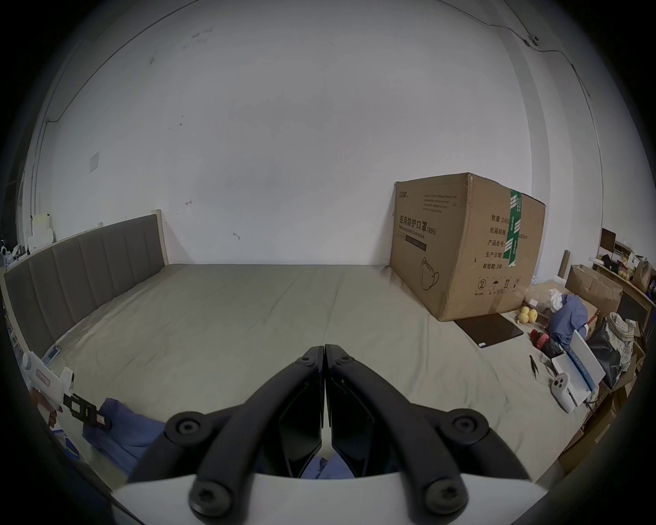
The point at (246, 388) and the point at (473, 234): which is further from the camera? point at (473, 234)
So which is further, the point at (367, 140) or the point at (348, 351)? point at (367, 140)
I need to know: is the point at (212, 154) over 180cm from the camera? nope
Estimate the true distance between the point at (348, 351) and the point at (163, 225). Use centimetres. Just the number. 139.1
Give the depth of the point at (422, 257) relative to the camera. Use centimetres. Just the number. 74.9
